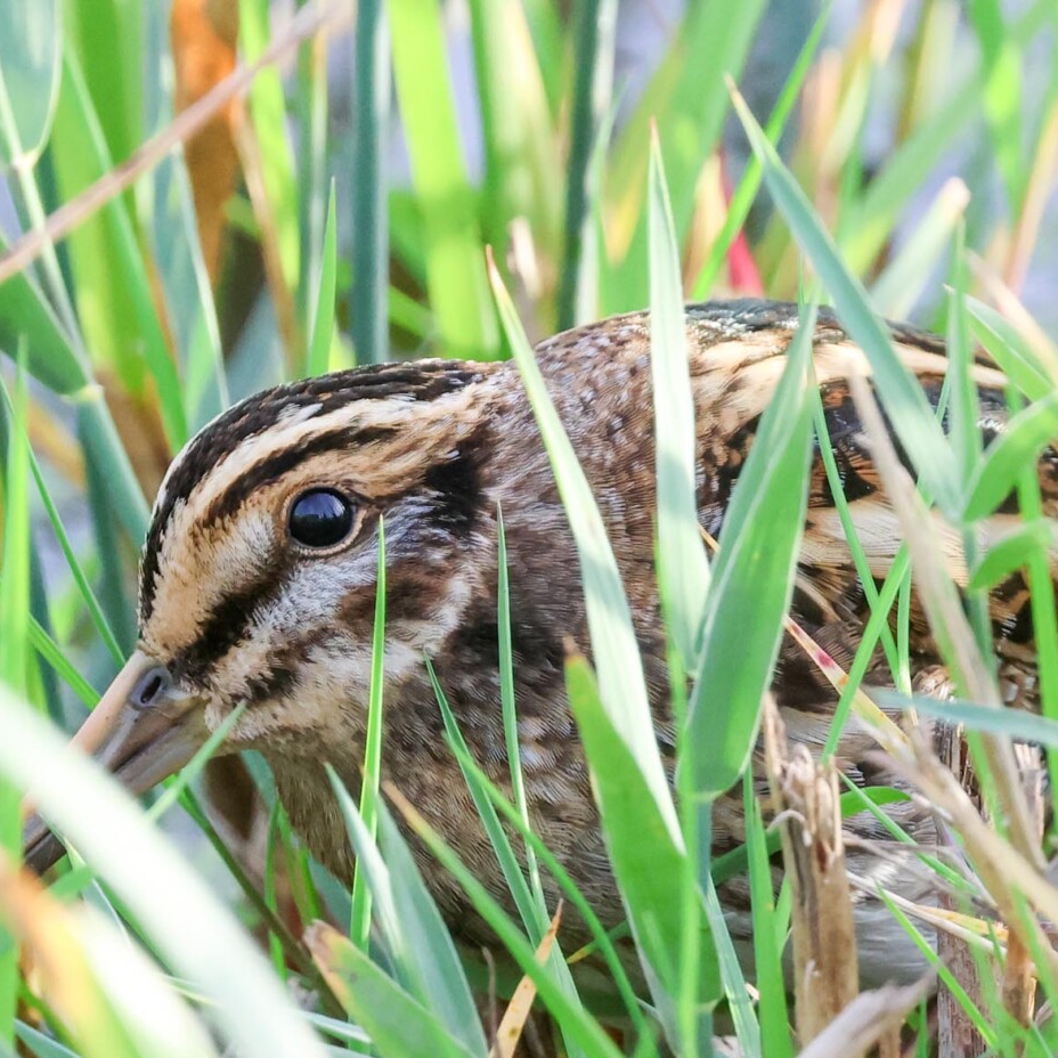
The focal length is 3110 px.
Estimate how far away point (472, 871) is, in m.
0.388
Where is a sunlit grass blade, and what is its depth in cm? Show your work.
Location: (596, 576)
Opposite edges: (497, 271), (674, 837)
Size in pixels = sqrt((674 - 497)**2 + (837 - 271)**2) = 593 px
True size ~ 5.7 cm
Distance from the camera = focal length * true size / size in pixels = 3110 * 5.7 / 593 = 29.9 cm
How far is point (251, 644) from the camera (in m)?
0.381
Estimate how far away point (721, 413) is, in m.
0.394
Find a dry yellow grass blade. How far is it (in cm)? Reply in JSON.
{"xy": [822, 935], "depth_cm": 30.5}
